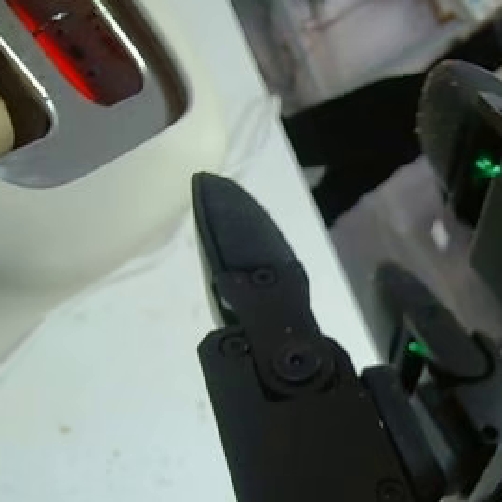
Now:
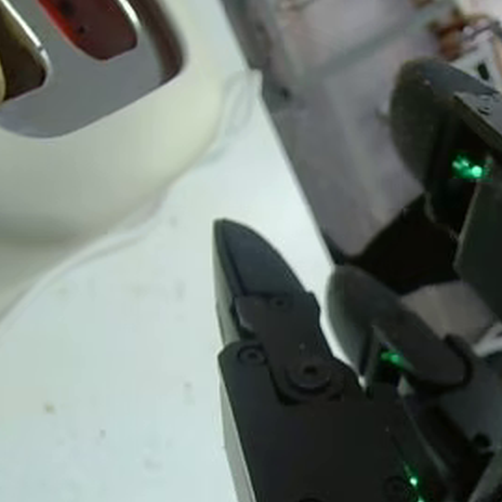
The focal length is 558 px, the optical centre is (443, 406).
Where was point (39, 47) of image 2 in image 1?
[46, 97]
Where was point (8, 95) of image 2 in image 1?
[16, 144]
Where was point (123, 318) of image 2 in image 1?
[138, 340]
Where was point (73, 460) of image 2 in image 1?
[86, 480]
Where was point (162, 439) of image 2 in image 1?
[173, 458]
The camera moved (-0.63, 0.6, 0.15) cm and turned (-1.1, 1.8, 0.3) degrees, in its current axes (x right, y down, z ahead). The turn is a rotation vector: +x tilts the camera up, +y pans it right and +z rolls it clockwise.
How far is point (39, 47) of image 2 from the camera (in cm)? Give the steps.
In image 1: (46, 97)
Lens distortion: too large to triangulate
Depth by eye: about 12.0 cm
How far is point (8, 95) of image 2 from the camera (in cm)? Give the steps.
In image 1: (16, 144)
Lens distortion: too large to triangulate
Depth by eye: about 11.7 cm
